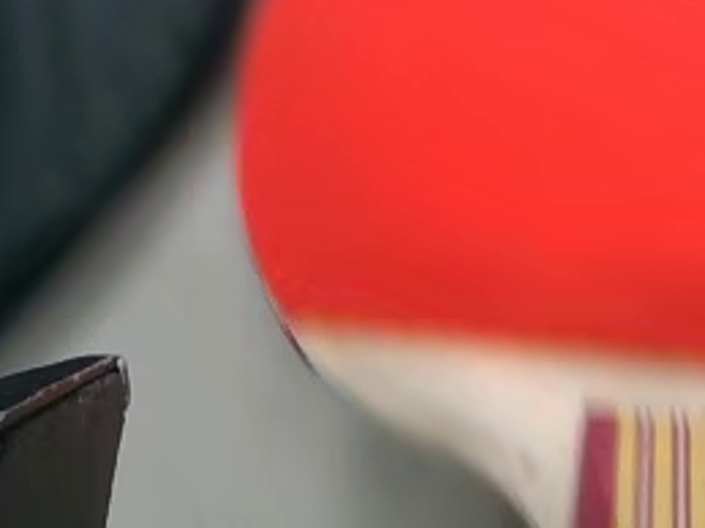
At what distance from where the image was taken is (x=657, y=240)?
16.1 centimetres

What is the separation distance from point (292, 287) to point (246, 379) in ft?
0.069

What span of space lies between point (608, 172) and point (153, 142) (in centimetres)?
7.9

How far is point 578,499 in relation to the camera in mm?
136

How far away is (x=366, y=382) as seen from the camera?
15.5cm

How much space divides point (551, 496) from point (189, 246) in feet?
0.260

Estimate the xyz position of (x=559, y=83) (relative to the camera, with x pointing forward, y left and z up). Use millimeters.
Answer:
(177, -35, 30)

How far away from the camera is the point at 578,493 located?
13.7 centimetres

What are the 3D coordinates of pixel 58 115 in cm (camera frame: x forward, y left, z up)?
(19.2, 5.3, 2.7)

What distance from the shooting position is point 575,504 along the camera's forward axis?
0.137 meters

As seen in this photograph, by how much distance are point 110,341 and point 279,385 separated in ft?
0.100

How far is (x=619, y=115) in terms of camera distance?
0.172 meters

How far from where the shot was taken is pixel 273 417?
17.0cm

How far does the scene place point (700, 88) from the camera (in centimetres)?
17.3

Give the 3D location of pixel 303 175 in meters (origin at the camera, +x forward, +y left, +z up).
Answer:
(0.172, 0.008, 0.014)

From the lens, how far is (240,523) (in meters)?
0.162

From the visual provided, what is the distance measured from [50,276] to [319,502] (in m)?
0.059
